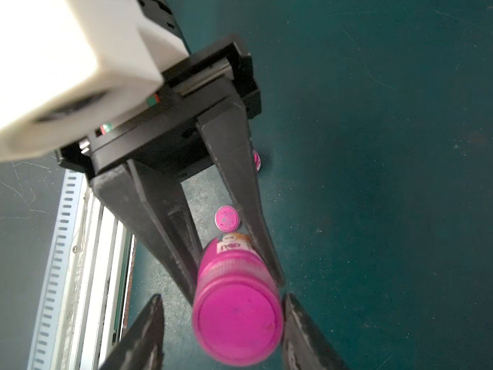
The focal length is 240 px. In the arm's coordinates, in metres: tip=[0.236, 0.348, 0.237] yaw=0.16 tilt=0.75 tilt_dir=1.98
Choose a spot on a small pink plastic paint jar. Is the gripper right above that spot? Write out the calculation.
Small pink plastic paint jar: pixel (236, 304)
Where the gripper would land: (217, 308)
Gap right in the image: about 0.010 m
Gap up in the image: about 0.005 m
Image right, in the arm's axes = (cos(yaw), sin(yaw)) = (cos(0.16), sin(0.16)) = (0.987, 0.159)
Image up, in the arm's axes = (-sin(yaw), cos(yaw)) = (-0.159, 0.987)
Move = gap right * image right + gap up * image up = 0.010 * (0.987, 0.159) + 0.005 * (-0.159, 0.987) = (0.009, 0.007) m
Target = tip + move = (0.236, 0.348) + (0.009, 0.007) = (0.245, 0.355) m
Distance to move = sqrt(0.009^2 + 0.007^2) = 0.011 m
Lined up (within 0.02 m)? 0.011 < 0.02, so yes
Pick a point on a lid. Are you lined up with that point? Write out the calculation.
Lid: pixel (227, 220)
Where the gripper would land: (217, 308)
Gap right in the image: about -0.037 m (measured parallel to the ground, though from here the point appears right of the landing spot)
Gap up in the image: about 0.049 m
Image right, in the arm's axes = (cos(yaw), sin(yaw)) = (cos(0.16), sin(0.16)) = (0.987, 0.159)
Image up, in the arm's axes = (-sin(yaw), cos(yaw)) = (-0.159, 0.987)
Move = gap right * image right + gap up * image up = -0.037 * (0.987, 0.159) + 0.049 * (-0.159, 0.987) = (-0.044, 0.042) m
Target = tip + move = (0.236, 0.348) + (-0.044, 0.042) = (0.192, 0.390) m
Distance to move = sqrt((-0.044)^2 + 0.042^2) = 0.061 m
Lined up (within 0.02 m)? 0.061 >= 0.02, so no
